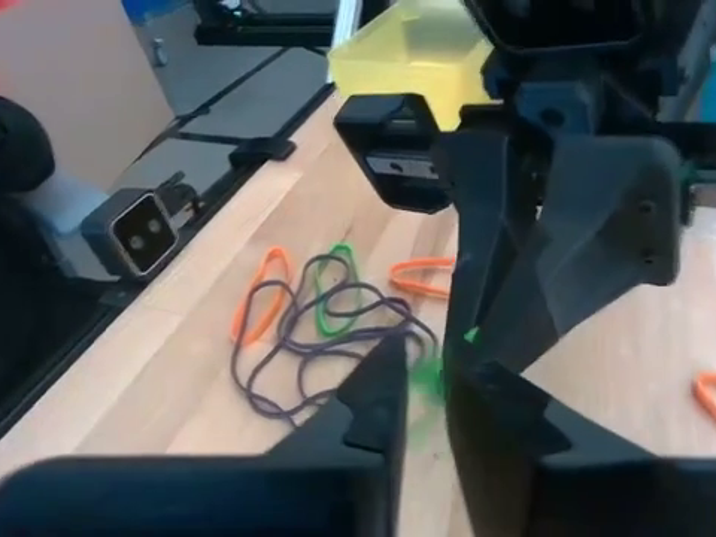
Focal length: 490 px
* **the point at <492, 263> distance from lens:** 5.5 inches.
* **closest between the point at <293, 418> and the point at <245, 266>:** The point at <293, 418>.
* **the point at <285, 69> ↔ the point at <245, 266> distance:** 110.0 inches.
* **3D distance between the point at <492, 263> and the point at <293, 418>:** 5.7 inches.
* **sensor-to-point at <225, 321> distance:** 11.7 inches.
* **proximity winner the point at <285, 69> vs the point at <255, 217>:** The point at <255, 217>.
* **the point at <190, 337> camera distance:** 11.5 inches.
* **3D distance between the point at <255, 217> and the point at <190, 337>:** 4.6 inches.
